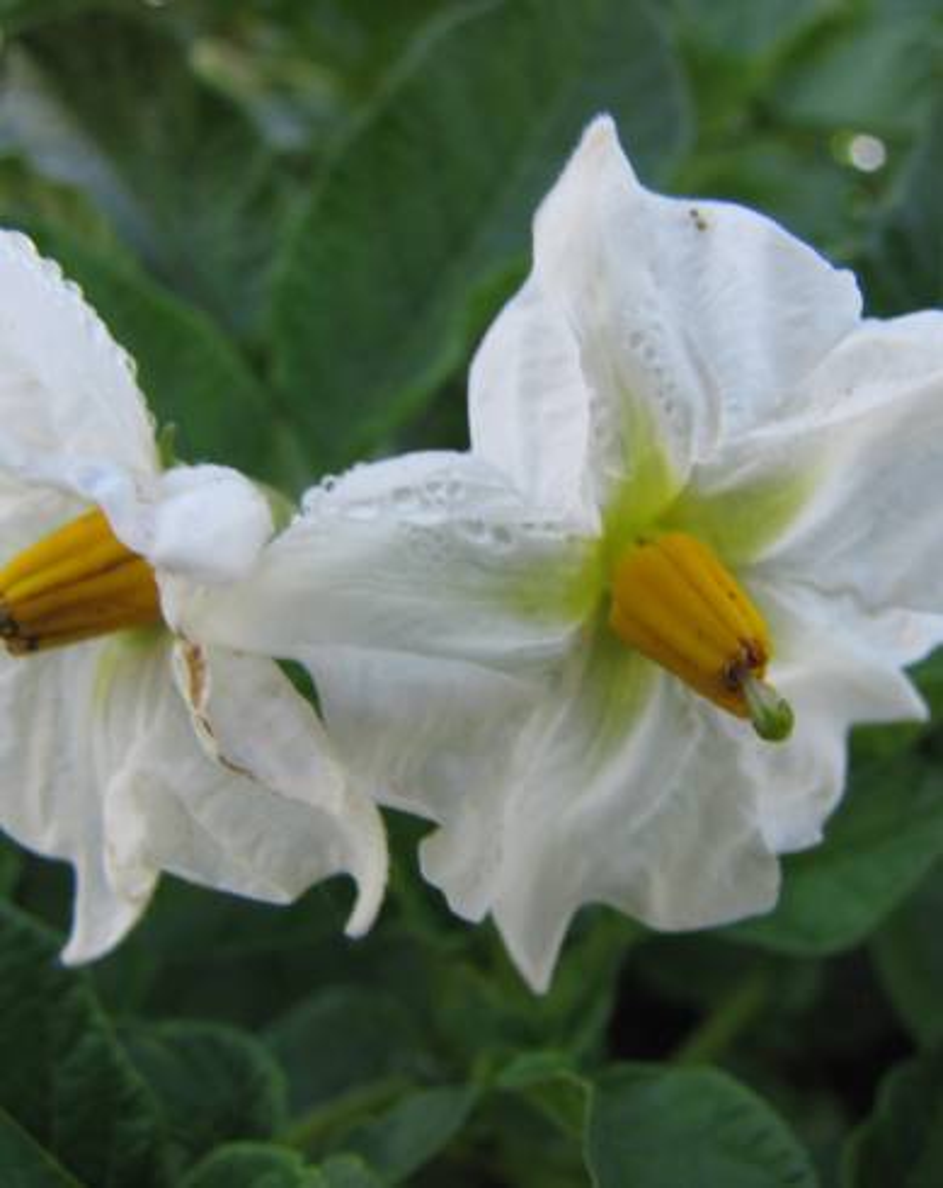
The spot at pixel (469,260) and the yellow anther cone located at (699,626): distance?

5.5 cm

distance camera the yellow anther cone located at (699,626)

11.1 cm

If you measured straight from the spot at pixel (505,624) to the white petal located at (410,573) with a ruler, what would you get?

0.5 cm

Does the white petal located at (410,573) sit beyond the 26 cm mark from the camera?

no

I want to know how far the spot at pixel (505,624) is from the camera.

11.1 cm

depth from camera for the spot at pixel (469,260)

16.2 cm

Please determine how far apart the spot at pixel (740,648) and the spot at pixel (544,614) are.

0.8 cm

